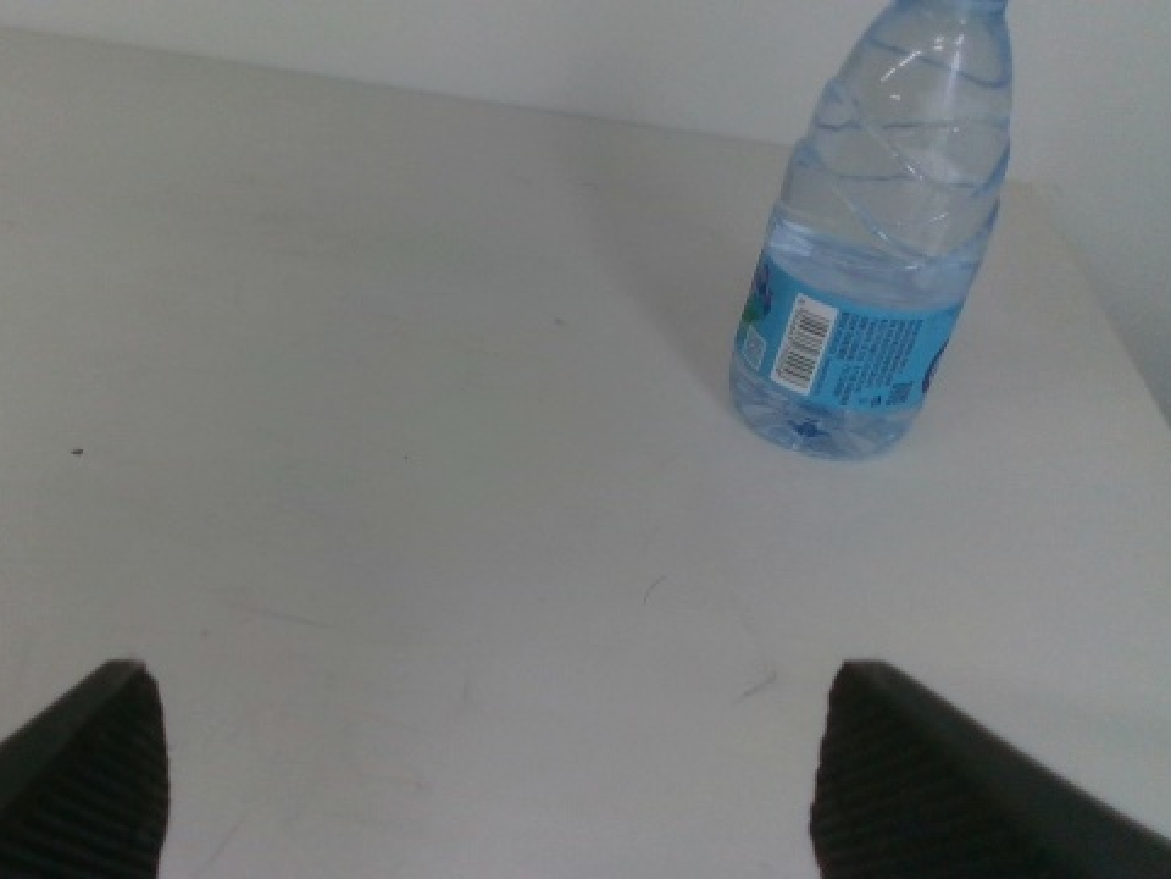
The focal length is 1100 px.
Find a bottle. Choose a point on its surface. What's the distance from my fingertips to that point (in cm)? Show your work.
Where the fingertips would meet: at (502, 731), depth ≈ 11.9 cm
Bottle: at (894, 179), depth ≈ 31.9 cm
Ahead = object depth - fingertip depth = 31.9 - 11.9 = 20.0 cm
Right of the fingertips ≈ 12.4 cm
Down from the fingertips ≈ -10.6 cm
Straight-line distance = √(ahead² + right² + down²) = √(20.0² + 12.4² + (-10.6)²) = 25.8 cm
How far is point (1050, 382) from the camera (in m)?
0.429
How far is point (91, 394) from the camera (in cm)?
37.1
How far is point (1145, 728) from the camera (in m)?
0.296
